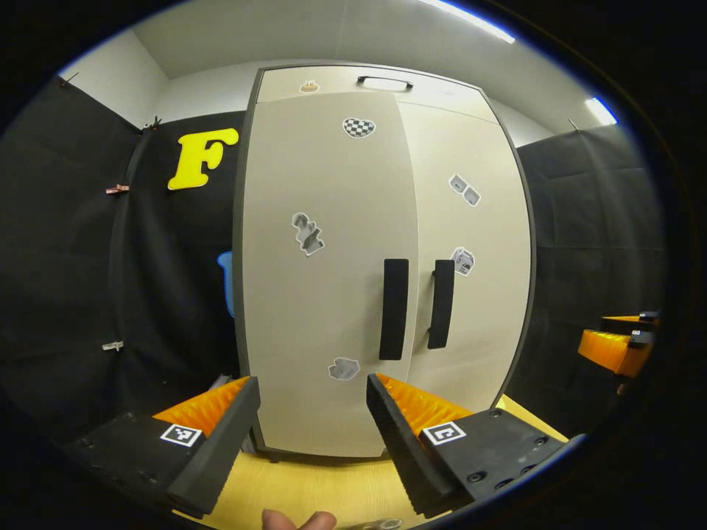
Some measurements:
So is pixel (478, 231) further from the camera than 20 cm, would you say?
yes
